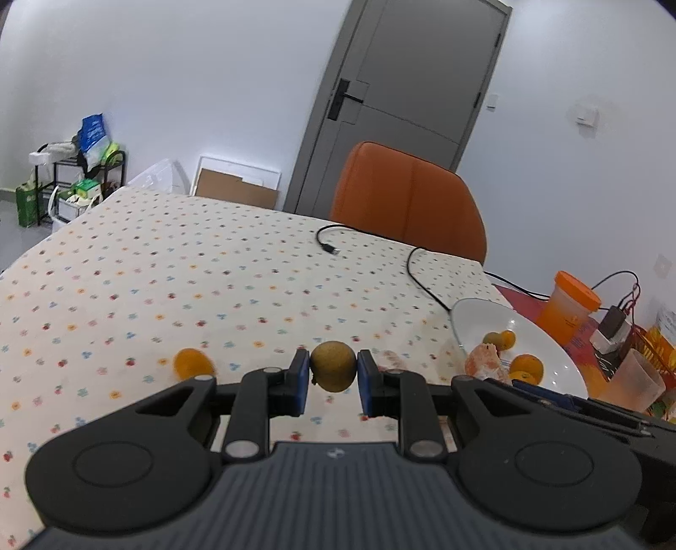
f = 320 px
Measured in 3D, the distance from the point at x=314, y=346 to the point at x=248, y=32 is 67.1 in.
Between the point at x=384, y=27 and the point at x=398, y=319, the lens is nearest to the point at x=398, y=319.
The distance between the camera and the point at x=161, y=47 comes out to 45.4 in.
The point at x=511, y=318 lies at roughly 15.2 in from the camera.
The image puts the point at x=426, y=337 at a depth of 13.4 in.
